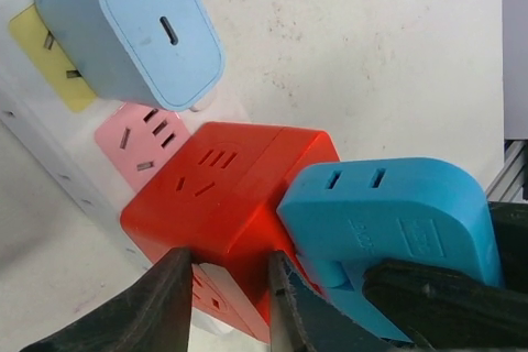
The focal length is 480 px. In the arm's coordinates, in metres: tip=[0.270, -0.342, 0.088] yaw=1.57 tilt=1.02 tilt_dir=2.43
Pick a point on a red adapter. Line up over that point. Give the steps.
Red adapter: at (204, 208)
Spot straight below the gripper: (228, 257)
Gap right in the image ≈ -0.001 m
Gap up in the image ≈ 0.015 m
Image right, in the arm's axes = (cos(yaw), sin(yaw)) = (cos(1.57), sin(1.57)) = (0.001, 1.000)
Image up, in the arm's axes = (-sin(yaw), cos(yaw)) = (-1.000, 0.001)
Move = gap right * image right + gap up * image up = -0.001 * (0.001, 1.000) + 0.015 * (-1.000, 0.001) = (-0.015, -0.001) m
Target = tip + move = (0.270, -0.342) + (-0.015, -0.001) = (0.255, -0.343) m
Length of the move = sqrt((-0.015)^2 + (-0.001)^2) = 0.015 m
Lined up before the move (within 0.02 m)? 0.015 < 0.02, so yes
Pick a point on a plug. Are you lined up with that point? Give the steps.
Plug: at (119, 4)
Spot straight below the gripper: (228, 257)
Gap right in the image ≈ -0.031 m
Gap up in the image ≈ 0.071 m
Image right, in the arm's axes = (cos(yaw), sin(yaw)) = (cos(1.57), sin(1.57)) = (0.001, 1.000)
Image up, in the arm's axes = (-sin(yaw), cos(yaw)) = (-1.000, 0.001)
Move = gap right * image right + gap up * image up = -0.031 * (0.001, 1.000) + 0.071 * (-1.000, 0.001) = (-0.071, -0.031) m
Target = tip + move = (0.270, -0.342) + (-0.071, -0.031) = (0.199, -0.373) m
Length of the move = sqrt((-0.071)^2 + (-0.031)^2) = 0.077 m
Lined up (within 0.02 m)? 0.077 >= 0.02, so no
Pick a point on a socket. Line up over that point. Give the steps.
Socket: at (32, 35)
Spot straight below the gripper: (228, 257)
Gap right in the image ≈ -0.036 m
Gap up in the image ≈ 0.068 m
Image right, in the arm's axes = (cos(yaw), sin(yaw)) = (cos(1.57), sin(1.57)) = (0.001, 1.000)
Image up, in the arm's axes = (-sin(yaw), cos(yaw)) = (-1.000, 0.001)
Move = gap right * image right + gap up * image up = -0.036 * (0.001, 1.000) + 0.068 * (-1.000, 0.001) = (-0.068, -0.036) m
Target = tip + move = (0.270, -0.342) + (-0.068, -0.036) = (0.202, -0.378) m
Length of the move = sqrt((-0.068)^2 + (-0.036)^2) = 0.077 m
Lined up before the move (within 0.02 m)? 0.077 >= 0.02, so no
